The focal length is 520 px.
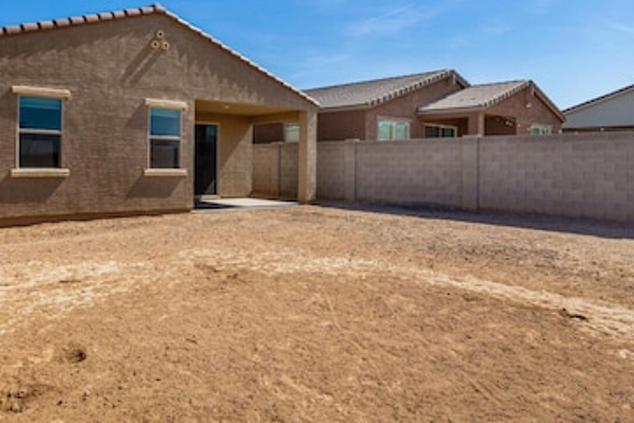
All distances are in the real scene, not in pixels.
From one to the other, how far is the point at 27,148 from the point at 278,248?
5.89m

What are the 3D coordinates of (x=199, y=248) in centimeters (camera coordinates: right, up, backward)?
(-200, -60, -863)

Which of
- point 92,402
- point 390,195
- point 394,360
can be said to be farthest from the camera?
point 390,195

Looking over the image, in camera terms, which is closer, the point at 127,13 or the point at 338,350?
the point at 338,350

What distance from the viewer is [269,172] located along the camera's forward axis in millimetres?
20211

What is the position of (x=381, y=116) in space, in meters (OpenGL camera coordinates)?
(2.73, 4.14, -22.40)

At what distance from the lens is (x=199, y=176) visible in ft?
57.9

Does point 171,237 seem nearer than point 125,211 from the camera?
Yes

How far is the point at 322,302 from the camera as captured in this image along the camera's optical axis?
5648 millimetres

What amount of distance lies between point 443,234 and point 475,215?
13.1 feet

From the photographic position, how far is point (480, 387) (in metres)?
3.87

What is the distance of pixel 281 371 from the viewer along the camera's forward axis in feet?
13.0

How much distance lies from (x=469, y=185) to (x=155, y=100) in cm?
901

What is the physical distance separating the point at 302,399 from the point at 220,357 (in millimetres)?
878

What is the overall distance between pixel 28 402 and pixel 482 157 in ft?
44.4

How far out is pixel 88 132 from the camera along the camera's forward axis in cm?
1097

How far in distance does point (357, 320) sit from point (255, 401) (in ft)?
5.94

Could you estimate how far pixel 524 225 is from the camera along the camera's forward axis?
12452 millimetres

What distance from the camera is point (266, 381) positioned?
3780 millimetres

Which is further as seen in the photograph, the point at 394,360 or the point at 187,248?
the point at 187,248

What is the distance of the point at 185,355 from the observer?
4132 mm

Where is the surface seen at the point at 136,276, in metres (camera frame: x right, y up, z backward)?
(-2.34, -0.82, -6.56)

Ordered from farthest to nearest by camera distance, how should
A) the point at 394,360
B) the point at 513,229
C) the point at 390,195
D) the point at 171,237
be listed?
the point at 390,195 > the point at 513,229 > the point at 171,237 > the point at 394,360
